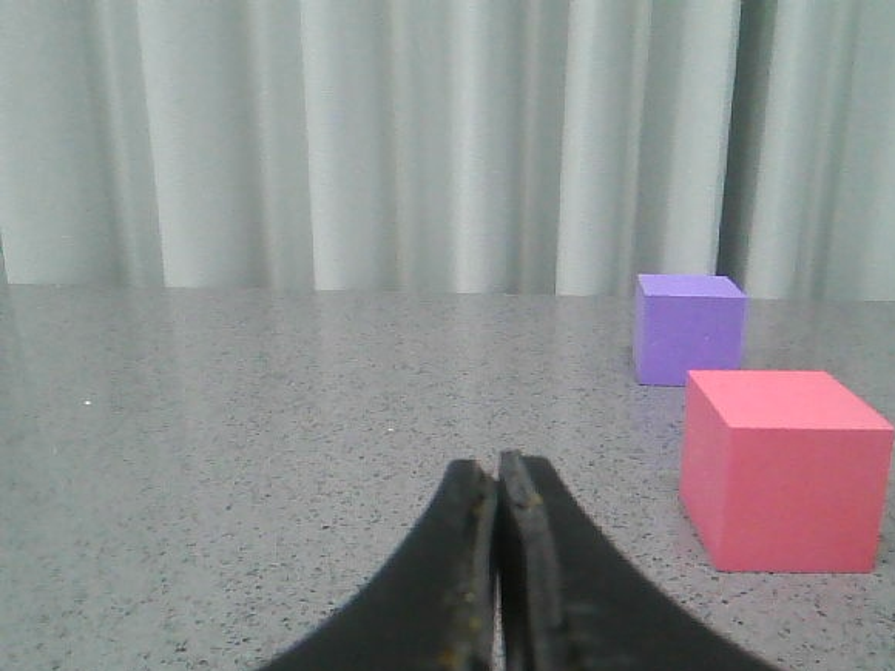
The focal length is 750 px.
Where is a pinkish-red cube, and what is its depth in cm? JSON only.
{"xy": [787, 454], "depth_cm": 27.8}
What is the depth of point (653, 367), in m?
0.480
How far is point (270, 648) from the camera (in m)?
0.249
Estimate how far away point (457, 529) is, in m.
0.094
